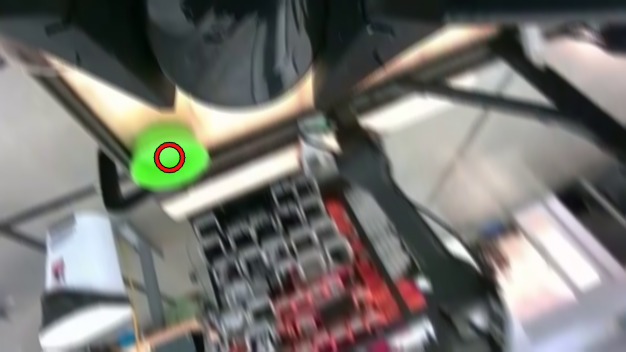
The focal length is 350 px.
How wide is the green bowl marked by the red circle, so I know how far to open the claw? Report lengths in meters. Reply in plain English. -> The physical width of the green bowl marked by the red circle comes out to 0.117 m.
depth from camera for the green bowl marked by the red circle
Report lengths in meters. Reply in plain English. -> The z-distance from the camera to the green bowl marked by the red circle is 0.577 m.
